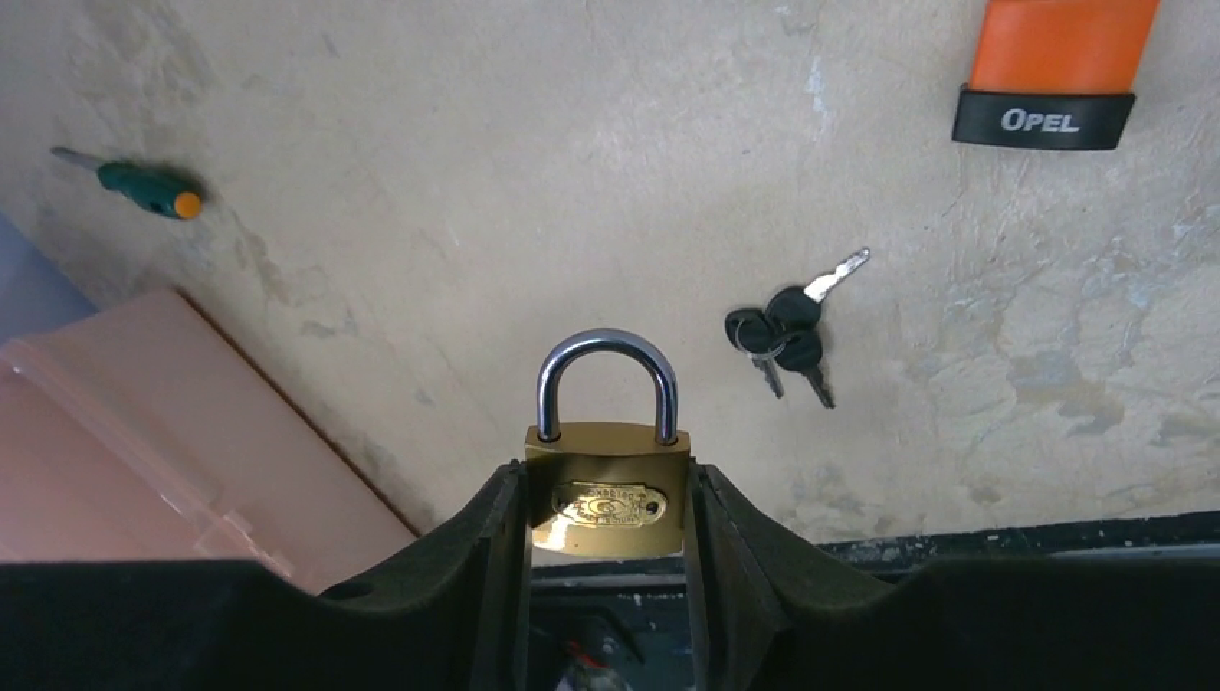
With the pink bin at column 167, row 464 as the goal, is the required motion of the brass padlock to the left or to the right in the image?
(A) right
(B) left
B
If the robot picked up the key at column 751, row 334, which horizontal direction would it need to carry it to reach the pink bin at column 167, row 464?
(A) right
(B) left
B
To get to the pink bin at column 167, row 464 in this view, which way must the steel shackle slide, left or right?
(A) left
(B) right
A
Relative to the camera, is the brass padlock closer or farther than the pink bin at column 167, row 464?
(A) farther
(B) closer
B
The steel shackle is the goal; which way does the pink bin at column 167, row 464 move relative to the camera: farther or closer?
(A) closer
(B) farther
A
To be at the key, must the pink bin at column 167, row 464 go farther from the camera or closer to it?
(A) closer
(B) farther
A
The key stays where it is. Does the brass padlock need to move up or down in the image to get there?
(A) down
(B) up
B
